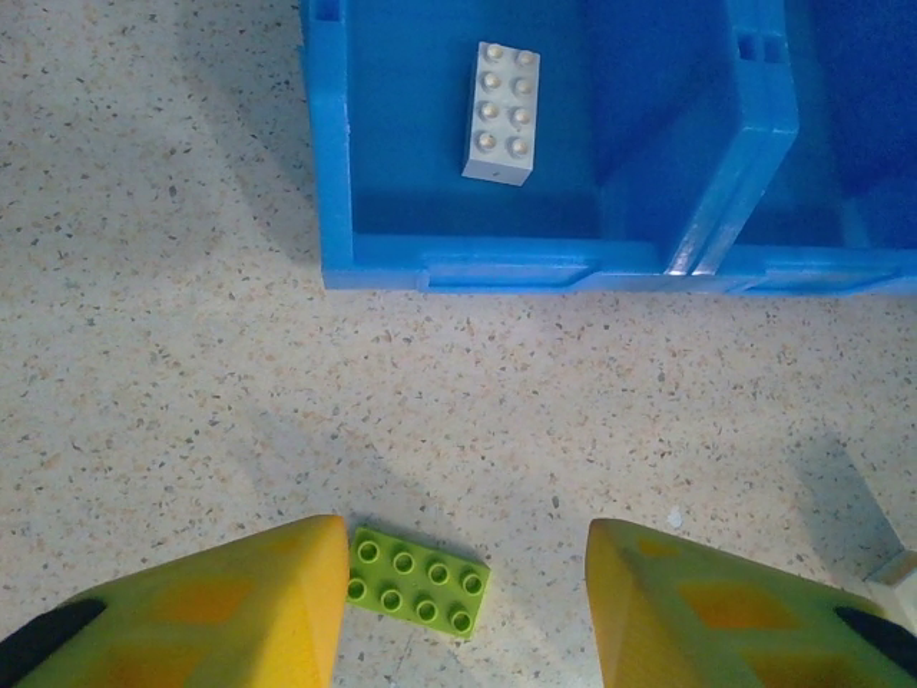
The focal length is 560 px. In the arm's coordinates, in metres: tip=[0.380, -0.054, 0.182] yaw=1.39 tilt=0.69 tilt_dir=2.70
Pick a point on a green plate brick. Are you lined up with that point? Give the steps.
Green plate brick: pixel (409, 581)
Where the gripper would land if lowered vertically: (390, 486)
Error right in the image ≈ 0.008 m
Error up in the image ≈ -0.040 m
Image right, in the arm's axes = (cos(yaw), sin(yaw)) = (cos(1.39), sin(1.39)) = (0.180, 0.984)
Image up, in the arm's axes = (-sin(yaw), cos(yaw)) = (-0.984, 0.180)
Move = error right × image right + error up × image up = 0.008 × (0.180, 0.984) + (-0.040) × (-0.984, 0.180) = (0.041, 0.001) m
Target = tip + move = (0.380, -0.054) + (0.041, 0.001) = (0.421, -0.053) m
Distance to move = √(0.041² + 0.001²) = 0.041 m
Lined up (within 0.02 m)? 0.041 ≥ 0.02, so no
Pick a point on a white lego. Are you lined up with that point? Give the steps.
White lego: pixel (505, 93)
Where the gripper would land if lowered vertically: (390, 486)
Error right in the image ≈ 0.047 m
Error up in the image ≈ 0.188 m
Image right, in the arm's axes = (cos(yaw), sin(yaw)) = (cos(1.39), sin(1.39)) = (0.180, 0.984)
Image up, in the arm's axes = (-sin(yaw), cos(yaw)) = (-0.984, 0.180)
Move = error right × image right + error up × image up = 0.047 × (0.180, 0.984) + 0.188 × (-0.984, 0.180) = (-0.177, 0.080) m
Target = tip + move = (0.380, -0.054) + (-0.177, 0.080) = (0.203, 0.026) m
Distance to move = √((-0.177)² + 0.080²) = 0.194 m
Lined up (within 0.02 m)? 0.194 ≥ 0.02, so no
